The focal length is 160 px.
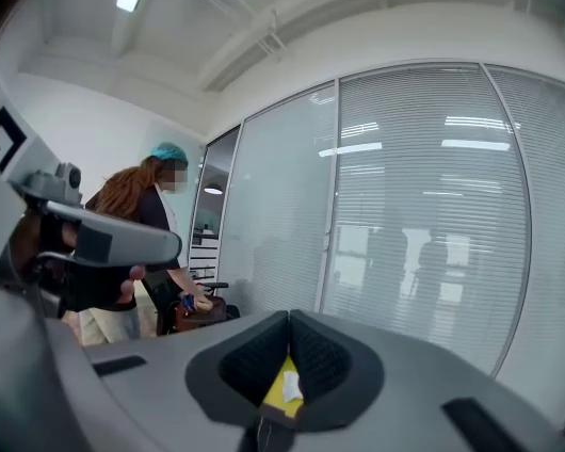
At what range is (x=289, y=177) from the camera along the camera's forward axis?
1.09 metres

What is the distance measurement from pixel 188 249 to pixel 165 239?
227.0 centimetres

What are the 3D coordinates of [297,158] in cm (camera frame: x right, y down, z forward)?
(10.6, -47.2, 106.6)

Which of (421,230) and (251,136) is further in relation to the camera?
(251,136)

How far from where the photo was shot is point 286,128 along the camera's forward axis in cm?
116.8

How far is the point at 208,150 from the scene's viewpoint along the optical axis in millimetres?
2083

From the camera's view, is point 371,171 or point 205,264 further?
point 205,264

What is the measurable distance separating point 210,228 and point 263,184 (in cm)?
159.1

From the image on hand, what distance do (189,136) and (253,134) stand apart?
1.17m

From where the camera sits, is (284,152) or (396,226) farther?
(284,152)

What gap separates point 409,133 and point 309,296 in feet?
3.52

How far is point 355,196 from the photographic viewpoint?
2.638ft

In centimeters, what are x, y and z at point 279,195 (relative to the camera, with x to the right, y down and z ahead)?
(-1.9, -21.5, 112.0)

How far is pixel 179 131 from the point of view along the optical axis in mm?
1774

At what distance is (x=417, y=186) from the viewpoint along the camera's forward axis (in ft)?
2.01

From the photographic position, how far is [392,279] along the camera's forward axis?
0.64m

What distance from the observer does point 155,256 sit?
96 millimetres

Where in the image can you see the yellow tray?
(279,398)
